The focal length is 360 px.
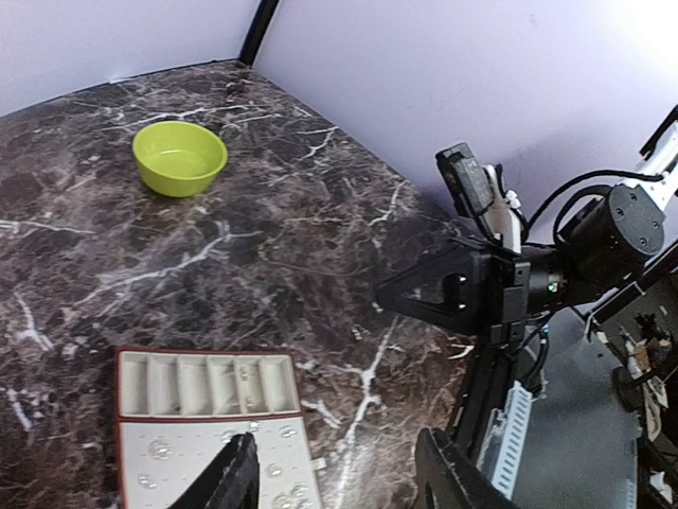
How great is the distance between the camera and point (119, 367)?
0.243 metres

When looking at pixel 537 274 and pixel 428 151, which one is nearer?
pixel 537 274

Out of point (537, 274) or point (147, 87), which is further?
point (147, 87)

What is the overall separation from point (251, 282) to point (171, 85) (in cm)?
42.3

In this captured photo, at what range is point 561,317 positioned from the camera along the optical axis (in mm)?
634

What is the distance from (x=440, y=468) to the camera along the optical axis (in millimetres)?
69

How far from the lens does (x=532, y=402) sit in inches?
17.47

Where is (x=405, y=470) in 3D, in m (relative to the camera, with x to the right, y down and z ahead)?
(0.074, 0.212, 0.313)

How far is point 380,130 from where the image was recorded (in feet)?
2.439

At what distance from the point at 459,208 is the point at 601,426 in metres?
0.563

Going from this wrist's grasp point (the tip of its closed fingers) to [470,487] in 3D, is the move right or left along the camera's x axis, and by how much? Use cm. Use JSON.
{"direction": "right", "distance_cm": 2.6}

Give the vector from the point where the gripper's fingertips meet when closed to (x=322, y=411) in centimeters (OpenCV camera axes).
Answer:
(-1.0, 9.3, 22.9)

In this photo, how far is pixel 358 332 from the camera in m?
0.401

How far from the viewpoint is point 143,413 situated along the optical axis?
232 millimetres

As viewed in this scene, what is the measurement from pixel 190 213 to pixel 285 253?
12.3 centimetres

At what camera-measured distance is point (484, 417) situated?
394mm

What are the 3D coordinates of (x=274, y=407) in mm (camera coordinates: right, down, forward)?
(-46, 127, 284)

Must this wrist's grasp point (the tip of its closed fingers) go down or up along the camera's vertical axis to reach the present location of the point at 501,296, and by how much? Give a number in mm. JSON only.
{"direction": "up", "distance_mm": 26}

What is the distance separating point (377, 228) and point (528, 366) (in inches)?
12.71

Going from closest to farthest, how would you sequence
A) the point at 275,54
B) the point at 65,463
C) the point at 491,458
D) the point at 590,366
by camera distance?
the point at 65,463
the point at 491,458
the point at 590,366
the point at 275,54

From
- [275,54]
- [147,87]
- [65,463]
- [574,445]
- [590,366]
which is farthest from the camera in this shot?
[275,54]

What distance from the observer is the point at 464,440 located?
363mm

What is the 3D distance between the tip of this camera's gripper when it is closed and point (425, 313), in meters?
0.186

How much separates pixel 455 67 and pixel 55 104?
2.265ft

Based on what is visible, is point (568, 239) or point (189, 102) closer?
point (568, 239)

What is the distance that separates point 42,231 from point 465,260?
1.308 ft

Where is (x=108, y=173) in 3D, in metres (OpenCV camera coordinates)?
(-0.271, -0.101, 0.381)
